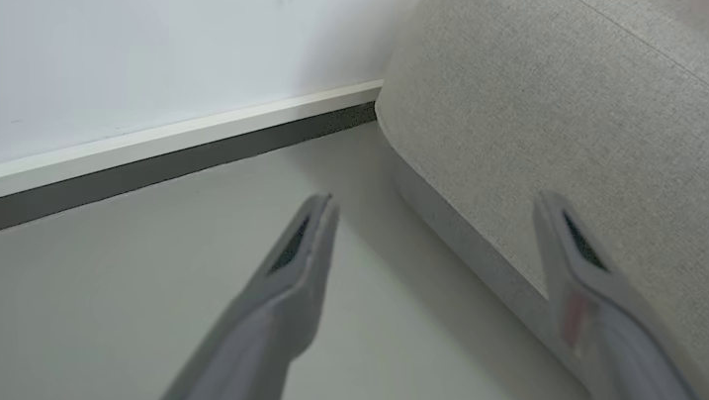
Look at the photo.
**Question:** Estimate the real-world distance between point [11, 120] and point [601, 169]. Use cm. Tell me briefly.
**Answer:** About 45.9 cm, straight-line.

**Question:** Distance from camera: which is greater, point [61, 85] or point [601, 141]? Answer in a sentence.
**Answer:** Point [61, 85] sits farther back.

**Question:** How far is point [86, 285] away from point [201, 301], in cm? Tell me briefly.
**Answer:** About 9.5 cm, straight-line.

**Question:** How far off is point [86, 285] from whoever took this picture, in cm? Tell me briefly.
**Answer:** Roughly 45.1 cm from the viewpoint.

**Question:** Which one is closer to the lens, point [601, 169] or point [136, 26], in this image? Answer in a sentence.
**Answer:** Point [601, 169] is closer to the camera.

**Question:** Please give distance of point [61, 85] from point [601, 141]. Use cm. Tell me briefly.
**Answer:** Best guess: 42.6 cm.

